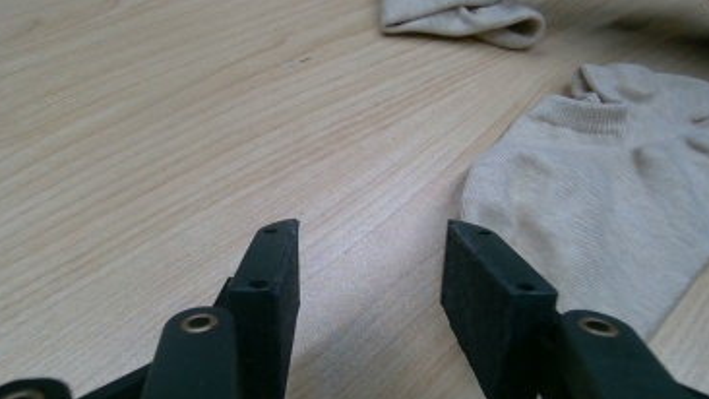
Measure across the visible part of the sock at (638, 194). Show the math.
Physical size ≈ 8.5 cm
Edges: (541, 101), (707, 260)
Size in the image = √((707 - 541)² + (260 - 101)²) = 230 px
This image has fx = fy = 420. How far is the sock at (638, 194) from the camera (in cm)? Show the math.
Distance = focal length × physical size / size in the image = 420 × 8.5 / 230 = 15.5 cm
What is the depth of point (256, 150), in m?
0.172
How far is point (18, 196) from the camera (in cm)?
15.3
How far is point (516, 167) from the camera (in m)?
0.149
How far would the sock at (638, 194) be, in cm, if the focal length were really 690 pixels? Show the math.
Distance = focal length × physical size / size in the image = 690 × 8.5 / 230 = 25.5 cm
